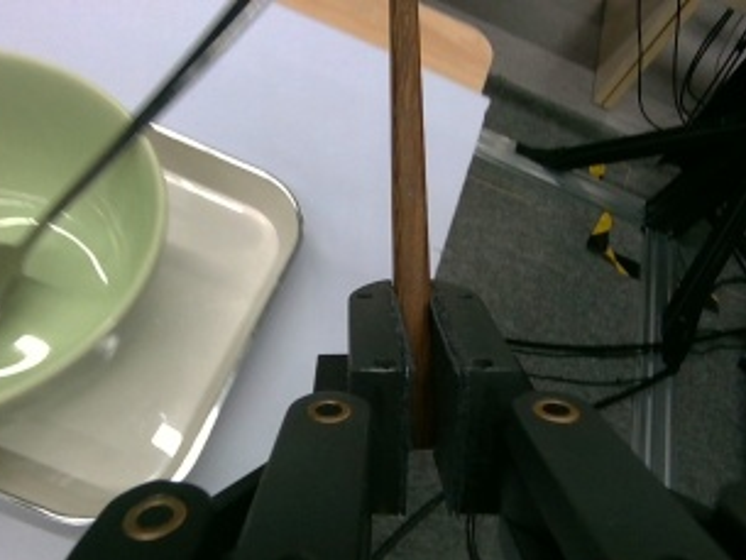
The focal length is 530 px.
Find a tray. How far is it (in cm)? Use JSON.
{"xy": [111, 434], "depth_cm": 18.2}
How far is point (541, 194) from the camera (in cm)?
118.6
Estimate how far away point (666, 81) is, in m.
1.46
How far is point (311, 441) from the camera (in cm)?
6.5
